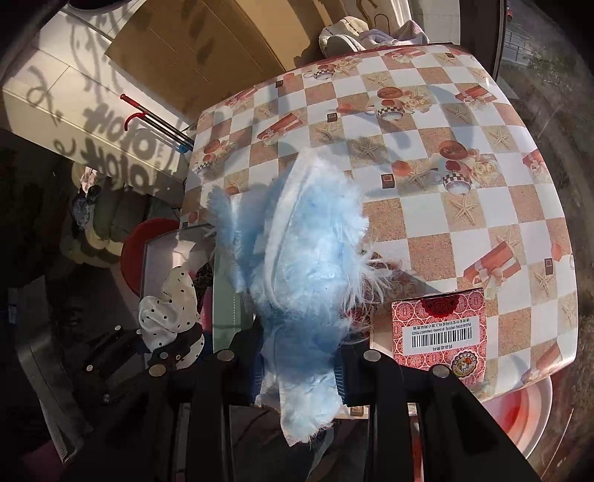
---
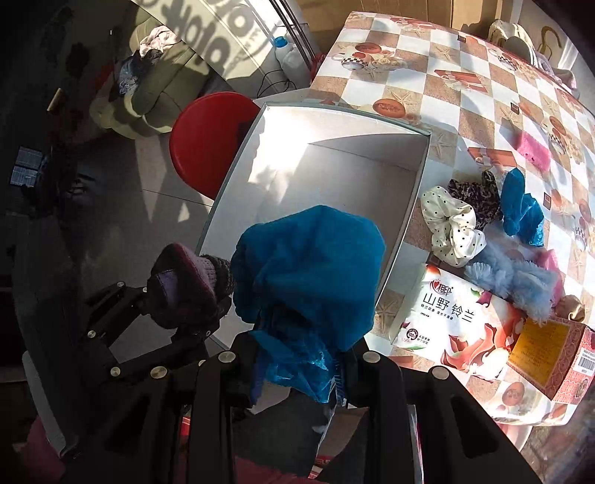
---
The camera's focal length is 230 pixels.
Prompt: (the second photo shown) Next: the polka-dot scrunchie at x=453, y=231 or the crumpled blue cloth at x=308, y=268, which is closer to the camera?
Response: the crumpled blue cloth

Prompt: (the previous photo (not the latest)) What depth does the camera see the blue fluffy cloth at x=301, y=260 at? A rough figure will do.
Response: 3 in

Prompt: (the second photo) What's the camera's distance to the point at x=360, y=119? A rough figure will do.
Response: 9 in

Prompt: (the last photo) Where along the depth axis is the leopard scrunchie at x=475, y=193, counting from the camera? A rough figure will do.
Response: 9 in

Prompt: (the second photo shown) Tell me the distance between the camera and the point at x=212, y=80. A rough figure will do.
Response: 45 in

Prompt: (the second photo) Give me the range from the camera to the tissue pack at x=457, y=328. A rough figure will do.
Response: 7 in

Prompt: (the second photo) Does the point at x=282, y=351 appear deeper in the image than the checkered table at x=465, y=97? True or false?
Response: false

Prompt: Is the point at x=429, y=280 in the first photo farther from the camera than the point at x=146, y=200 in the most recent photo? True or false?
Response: false

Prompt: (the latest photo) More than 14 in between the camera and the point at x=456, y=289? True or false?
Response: false

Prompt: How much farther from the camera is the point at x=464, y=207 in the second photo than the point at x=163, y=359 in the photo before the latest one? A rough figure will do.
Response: 2 in

